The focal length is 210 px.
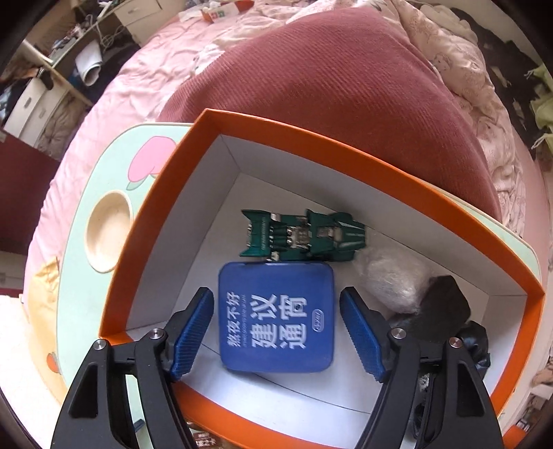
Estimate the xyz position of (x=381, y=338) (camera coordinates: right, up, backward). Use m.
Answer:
(0.041, -0.041, -0.068)

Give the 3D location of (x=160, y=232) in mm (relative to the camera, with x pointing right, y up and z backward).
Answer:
(-66, 0, -108)

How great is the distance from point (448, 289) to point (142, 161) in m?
0.29

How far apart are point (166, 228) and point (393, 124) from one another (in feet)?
0.55

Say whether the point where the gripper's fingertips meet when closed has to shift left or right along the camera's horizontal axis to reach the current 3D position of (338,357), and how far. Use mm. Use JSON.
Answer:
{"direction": "right", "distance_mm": 41}

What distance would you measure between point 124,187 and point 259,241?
6.35 inches

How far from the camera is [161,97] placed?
0.43 m

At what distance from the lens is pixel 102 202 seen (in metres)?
0.17

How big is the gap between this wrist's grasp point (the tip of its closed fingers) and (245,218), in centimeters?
5.5

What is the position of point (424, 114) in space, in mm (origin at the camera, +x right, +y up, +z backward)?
(120, 96, -121)

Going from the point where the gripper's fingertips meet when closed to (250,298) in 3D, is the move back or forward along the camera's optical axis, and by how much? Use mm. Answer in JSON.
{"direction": "back", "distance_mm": 20}

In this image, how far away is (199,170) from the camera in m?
0.12

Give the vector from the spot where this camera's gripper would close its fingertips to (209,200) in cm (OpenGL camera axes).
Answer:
(-4.6, 5.9, -0.9)

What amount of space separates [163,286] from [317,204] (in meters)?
0.12

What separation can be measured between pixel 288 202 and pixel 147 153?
15.7 cm

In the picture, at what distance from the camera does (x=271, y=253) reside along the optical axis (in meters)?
0.12

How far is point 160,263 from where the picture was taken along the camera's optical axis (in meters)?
0.12

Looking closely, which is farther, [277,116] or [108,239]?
[108,239]

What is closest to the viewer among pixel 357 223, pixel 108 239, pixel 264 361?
pixel 264 361

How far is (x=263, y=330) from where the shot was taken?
104mm

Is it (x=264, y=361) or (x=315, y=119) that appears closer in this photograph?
(x=264, y=361)

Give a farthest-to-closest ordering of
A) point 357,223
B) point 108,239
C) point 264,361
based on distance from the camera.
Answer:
point 108,239
point 357,223
point 264,361

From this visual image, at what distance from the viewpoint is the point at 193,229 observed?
0.13 m

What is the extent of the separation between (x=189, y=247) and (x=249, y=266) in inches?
2.01

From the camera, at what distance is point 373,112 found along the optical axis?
0.403 feet

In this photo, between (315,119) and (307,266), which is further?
(315,119)

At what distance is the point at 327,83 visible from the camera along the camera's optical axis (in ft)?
0.41
